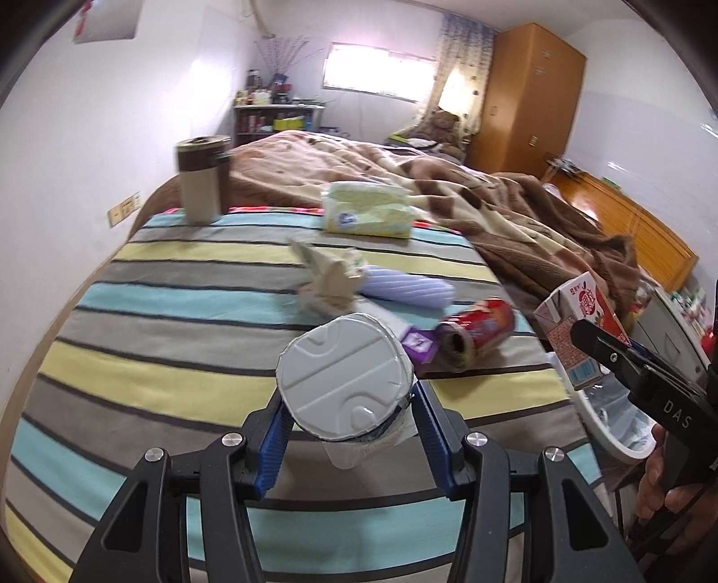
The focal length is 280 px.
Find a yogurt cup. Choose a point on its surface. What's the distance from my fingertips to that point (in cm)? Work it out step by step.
Where the fingertips would meet: at (355, 386), depth ≈ 13.1 cm
Yogurt cup: at (343, 381), depth ≈ 9.1 cm
Forward = object depth - fingertip depth = 9.1 - 13.1 = -4.0 cm
Right of the fingertips ≈ -0.4 cm
Down from the fingertips ≈ -1.2 cm
Straight-line distance = √(forward² + right² + down²) = √((-4.0)² + (-0.4)² + (-1.2)²) = 4.2 cm
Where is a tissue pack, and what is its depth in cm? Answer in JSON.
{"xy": [368, 208], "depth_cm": 39.4}
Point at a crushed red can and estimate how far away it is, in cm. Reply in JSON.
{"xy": [475, 329], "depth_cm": 21.5}
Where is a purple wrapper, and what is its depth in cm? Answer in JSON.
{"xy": [419, 345], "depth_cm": 22.8}
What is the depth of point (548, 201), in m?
0.886
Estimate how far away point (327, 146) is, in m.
1.117
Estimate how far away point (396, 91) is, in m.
1.940
